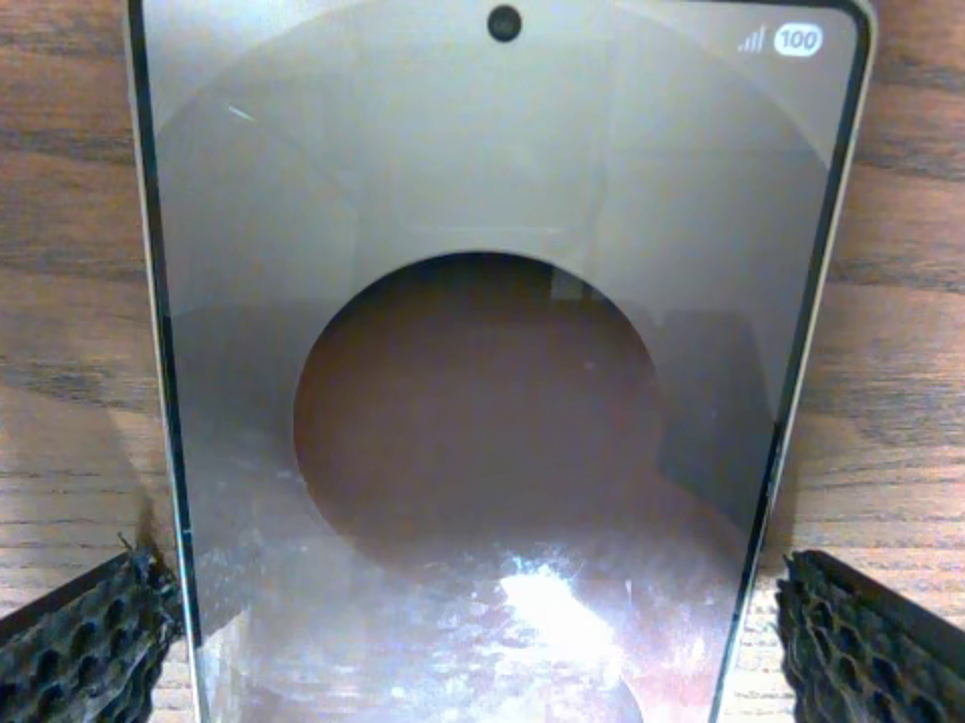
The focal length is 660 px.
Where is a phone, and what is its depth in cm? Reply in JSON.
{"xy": [491, 199], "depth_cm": 7.5}
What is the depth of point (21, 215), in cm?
7.9
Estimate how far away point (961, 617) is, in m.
0.105
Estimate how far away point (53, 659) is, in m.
0.075
